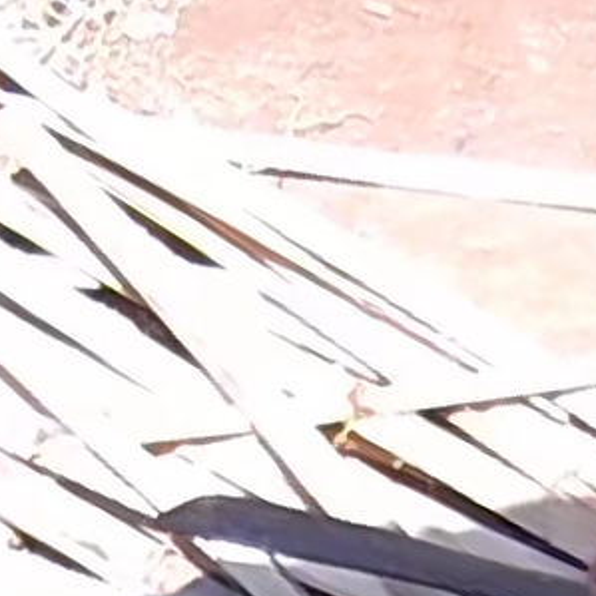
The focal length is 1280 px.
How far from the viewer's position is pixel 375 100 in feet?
3.351

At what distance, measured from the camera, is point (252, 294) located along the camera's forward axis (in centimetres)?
89.9

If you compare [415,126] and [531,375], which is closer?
[531,375]

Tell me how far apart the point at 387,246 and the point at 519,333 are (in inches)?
4.74

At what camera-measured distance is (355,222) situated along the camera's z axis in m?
0.931

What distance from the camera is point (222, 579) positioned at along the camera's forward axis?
0.753 m

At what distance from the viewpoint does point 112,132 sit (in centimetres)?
100.9

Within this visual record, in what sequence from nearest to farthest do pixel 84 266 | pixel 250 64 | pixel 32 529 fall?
pixel 32 529 → pixel 84 266 → pixel 250 64

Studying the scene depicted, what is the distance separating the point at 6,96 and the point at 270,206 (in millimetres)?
250

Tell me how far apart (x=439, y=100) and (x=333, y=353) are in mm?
251

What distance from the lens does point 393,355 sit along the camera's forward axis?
85.8cm

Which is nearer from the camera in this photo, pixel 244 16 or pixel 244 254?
pixel 244 254

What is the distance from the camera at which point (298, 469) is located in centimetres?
79.2

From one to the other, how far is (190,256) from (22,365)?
145 mm

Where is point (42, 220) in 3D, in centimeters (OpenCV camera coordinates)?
(-18.3, -5.7, 93.4)

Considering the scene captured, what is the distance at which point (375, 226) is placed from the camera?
0.927 metres

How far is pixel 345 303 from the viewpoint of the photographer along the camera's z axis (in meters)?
0.880

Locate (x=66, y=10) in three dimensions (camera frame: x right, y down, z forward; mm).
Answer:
(-205, -255, 1135)

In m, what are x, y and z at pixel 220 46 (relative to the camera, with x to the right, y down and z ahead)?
(-0.067, -0.214, 1.085)

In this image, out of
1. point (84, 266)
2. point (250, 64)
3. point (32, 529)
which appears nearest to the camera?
point (32, 529)

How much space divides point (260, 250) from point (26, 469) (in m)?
0.222

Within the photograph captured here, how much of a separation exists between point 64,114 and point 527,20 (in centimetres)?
38.6

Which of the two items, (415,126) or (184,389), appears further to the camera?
(415,126)
